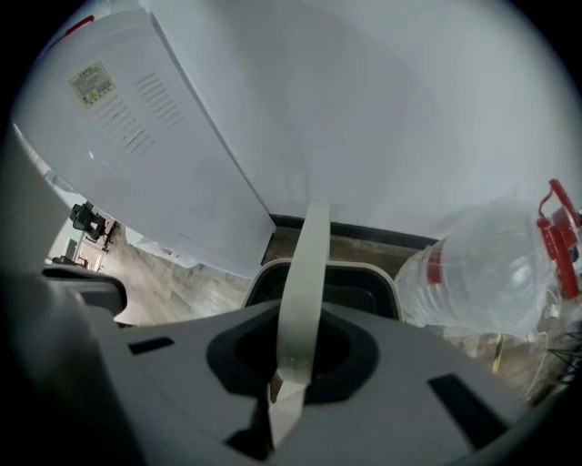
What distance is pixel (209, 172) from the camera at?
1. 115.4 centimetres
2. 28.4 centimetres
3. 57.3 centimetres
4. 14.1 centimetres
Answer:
2
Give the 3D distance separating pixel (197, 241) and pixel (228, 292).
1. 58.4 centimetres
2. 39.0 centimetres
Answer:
2
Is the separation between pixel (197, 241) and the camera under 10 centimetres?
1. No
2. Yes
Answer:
1
